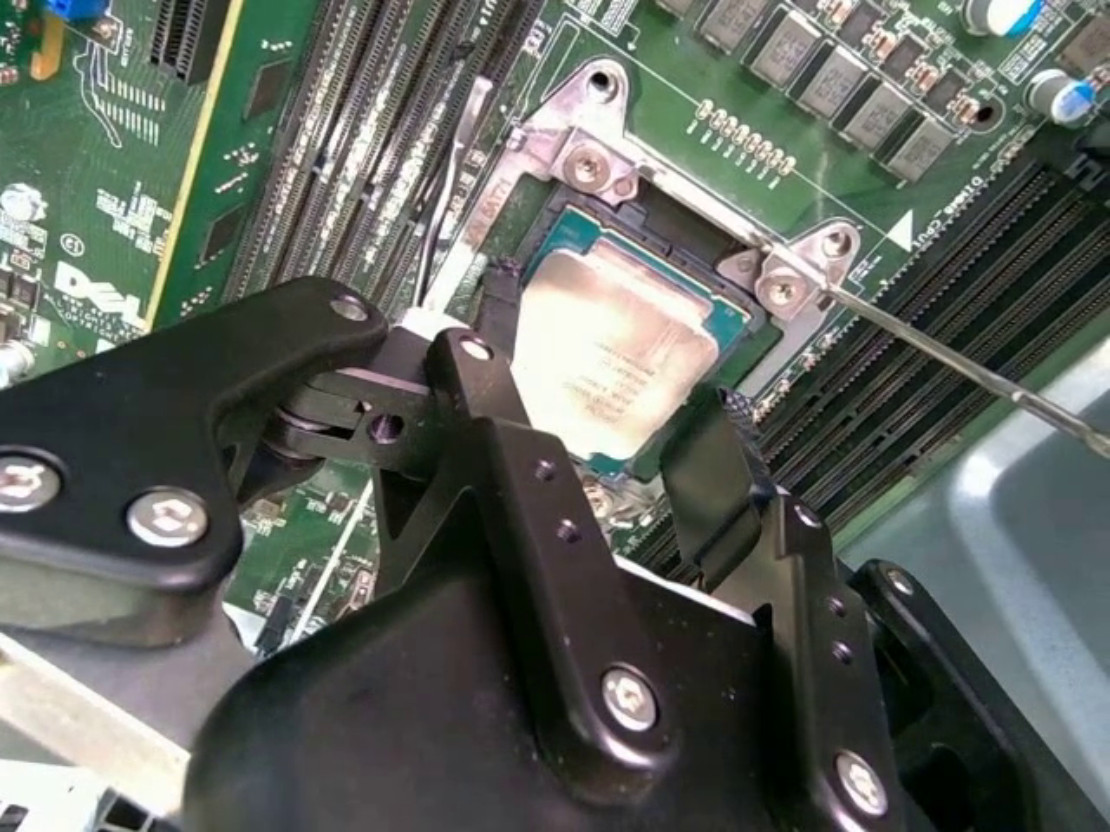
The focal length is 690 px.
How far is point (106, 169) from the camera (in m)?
0.140
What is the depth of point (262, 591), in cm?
21.4
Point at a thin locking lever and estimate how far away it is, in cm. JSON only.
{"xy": [946, 356], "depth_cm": 10.7}
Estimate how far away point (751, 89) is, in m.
0.123
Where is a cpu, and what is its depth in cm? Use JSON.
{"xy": [625, 347], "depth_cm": 14.6}
